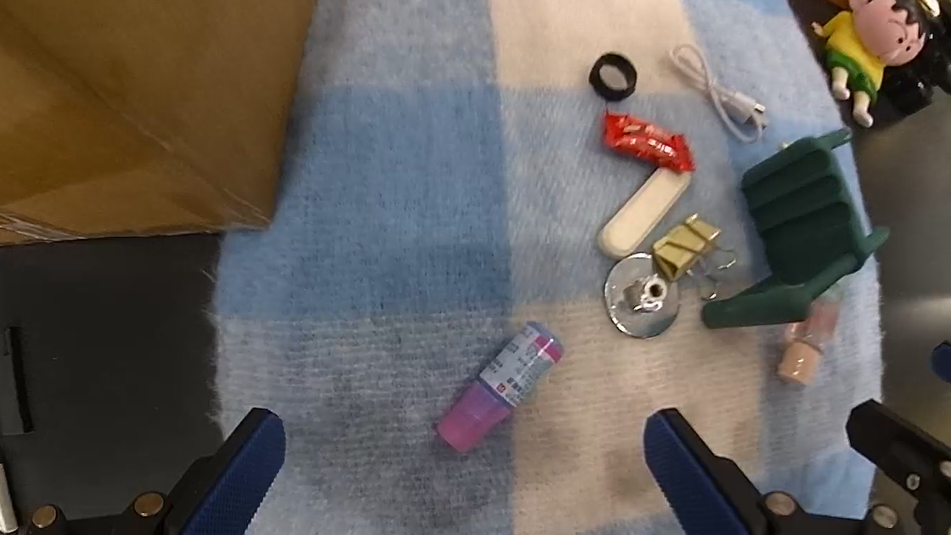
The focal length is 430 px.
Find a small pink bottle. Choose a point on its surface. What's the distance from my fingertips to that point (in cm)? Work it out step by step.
Where the fingertips would meet: pixel (463, 399), depth ≈ 13.1 cm
Small pink bottle: pixel (534, 350), depth ≈ 15.8 cm
Forward = object depth − fingertip depth = 15.8 − 13.1 = 2.7 cm
Right of the fingertips ≈ 2.6 cm
Down from the fingertips ≈ -1.1 cm
Straight-line distance = √(forward² + right² + down²) = √(2.7² + 2.6² + (-1.1)²) = 3.9 cm
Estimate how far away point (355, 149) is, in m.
0.181
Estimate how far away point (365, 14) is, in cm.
19.2
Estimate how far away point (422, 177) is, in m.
0.183
